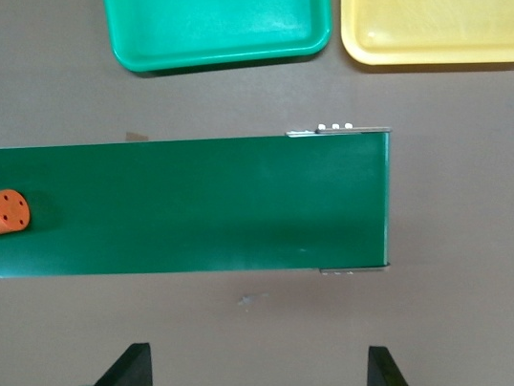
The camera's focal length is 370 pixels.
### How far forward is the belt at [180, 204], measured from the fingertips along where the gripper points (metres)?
0.251 metres

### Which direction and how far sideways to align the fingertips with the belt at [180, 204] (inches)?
4.1 inches to the left

